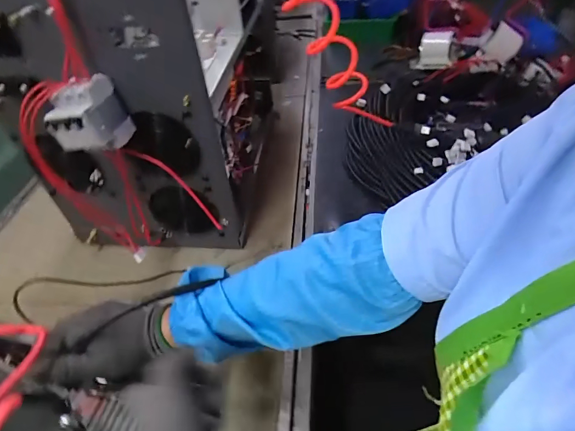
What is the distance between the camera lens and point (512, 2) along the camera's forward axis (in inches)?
33.85

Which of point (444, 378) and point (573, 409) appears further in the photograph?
point (444, 378)

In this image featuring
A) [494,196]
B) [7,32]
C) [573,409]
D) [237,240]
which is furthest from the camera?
[237,240]

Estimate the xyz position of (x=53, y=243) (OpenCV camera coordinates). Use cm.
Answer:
(-45.2, 5.3, 69.1)

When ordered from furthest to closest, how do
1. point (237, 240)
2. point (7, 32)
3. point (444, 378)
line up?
point (237, 240) > point (7, 32) > point (444, 378)

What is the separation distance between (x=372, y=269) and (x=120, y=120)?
35.1cm

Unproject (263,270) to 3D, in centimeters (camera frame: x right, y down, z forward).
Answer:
(-2.4, 5.5, 36.0)

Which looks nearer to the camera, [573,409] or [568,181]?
[573,409]

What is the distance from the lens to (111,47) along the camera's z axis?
0.41 metres

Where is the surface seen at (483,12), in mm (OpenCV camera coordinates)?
(642, -668, 1176)

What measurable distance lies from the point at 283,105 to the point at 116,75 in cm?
63.8

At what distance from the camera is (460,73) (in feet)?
2.67

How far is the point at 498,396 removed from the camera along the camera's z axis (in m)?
0.21

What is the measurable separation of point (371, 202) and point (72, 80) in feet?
1.65

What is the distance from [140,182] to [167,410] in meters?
0.37

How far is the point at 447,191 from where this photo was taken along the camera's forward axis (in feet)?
0.92

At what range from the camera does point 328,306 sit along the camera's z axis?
0.33 m

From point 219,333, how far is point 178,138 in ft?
0.88

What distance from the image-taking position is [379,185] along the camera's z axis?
27.39 inches

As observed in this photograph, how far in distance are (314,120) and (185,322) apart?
2.258ft

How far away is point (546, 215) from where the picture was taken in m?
0.22

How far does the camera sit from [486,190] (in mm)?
253
